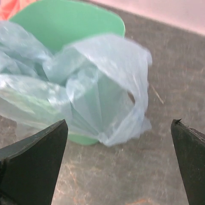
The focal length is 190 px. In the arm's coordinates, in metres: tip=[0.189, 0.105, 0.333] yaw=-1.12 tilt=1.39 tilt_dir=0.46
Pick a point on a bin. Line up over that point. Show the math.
Bin: at (64, 25)
Spot straight below the gripper: (122, 177)
Offset right in the image ≈ -0.121 m
Offset up in the image ≈ 0.276 m
Image right, in the arm's axes = (cos(yaw), sin(yaw)) = (cos(-1.12), sin(-1.12)) = (0.436, -0.900)
Image up, in the arm's axes = (-sin(yaw), cos(yaw)) = (0.900, 0.436)
Move = offset right × image right + offset up × image up = -0.121 × (0.436, -0.900) + 0.276 × (0.900, 0.436) = (0.196, 0.229) m
New position = tip + move = (0.189, 0.105) + (0.196, 0.229) = (0.385, 0.334) m
Distance to move = √(0.196² + 0.229²) = 0.301 m
Lined up before moving (within 0.02 m)? 0.301 ≥ 0.02, so no
